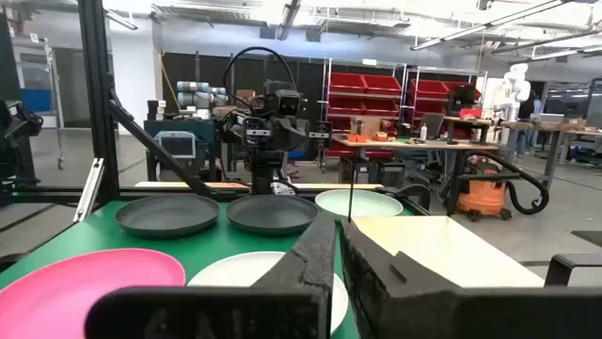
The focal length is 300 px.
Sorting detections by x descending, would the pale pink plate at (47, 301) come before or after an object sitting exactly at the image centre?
after
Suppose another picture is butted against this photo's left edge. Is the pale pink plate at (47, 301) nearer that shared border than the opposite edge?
yes
